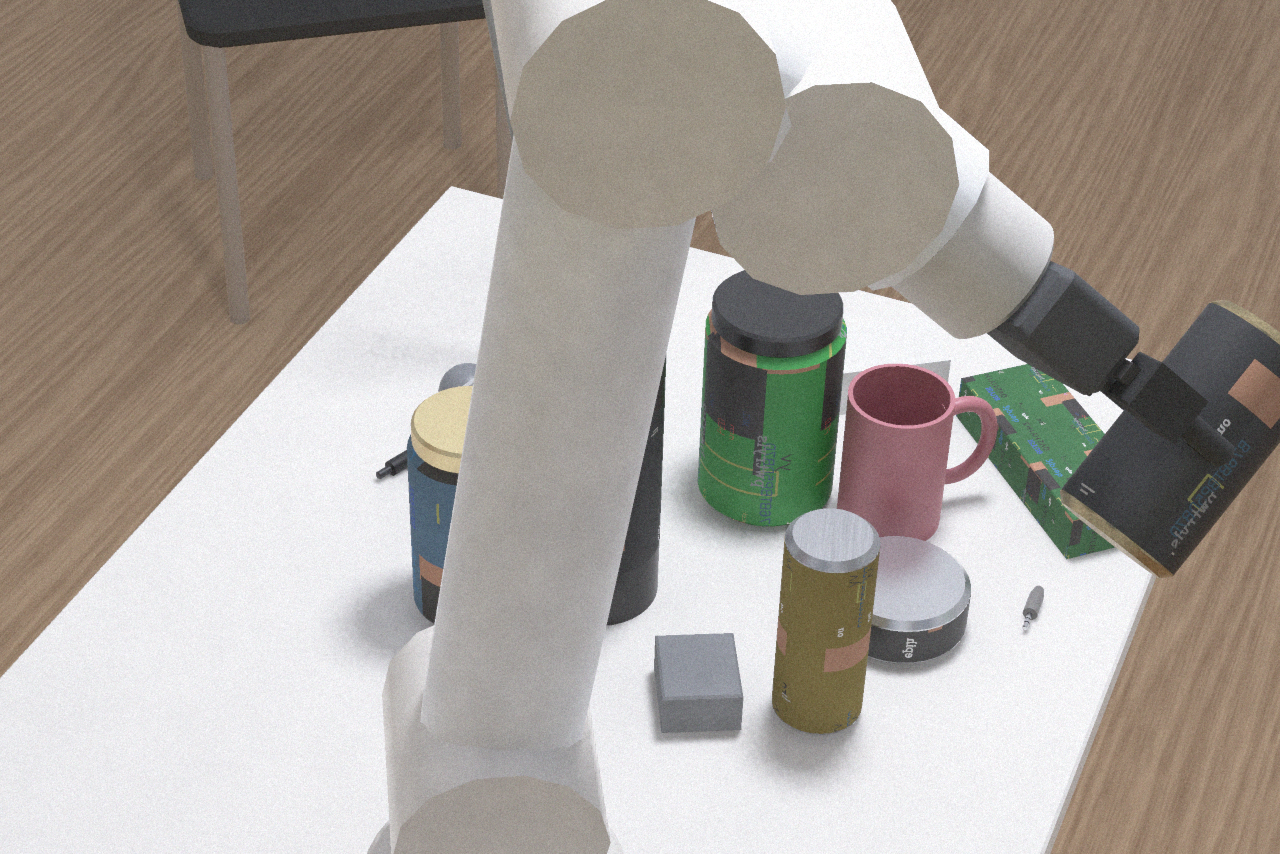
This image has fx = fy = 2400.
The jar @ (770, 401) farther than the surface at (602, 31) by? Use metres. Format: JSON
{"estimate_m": 0.57}
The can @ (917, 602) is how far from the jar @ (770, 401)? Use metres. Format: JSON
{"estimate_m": 0.15}
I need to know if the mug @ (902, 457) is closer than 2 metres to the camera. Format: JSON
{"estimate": true}
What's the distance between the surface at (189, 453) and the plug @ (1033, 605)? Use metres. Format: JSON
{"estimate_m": 1.81}
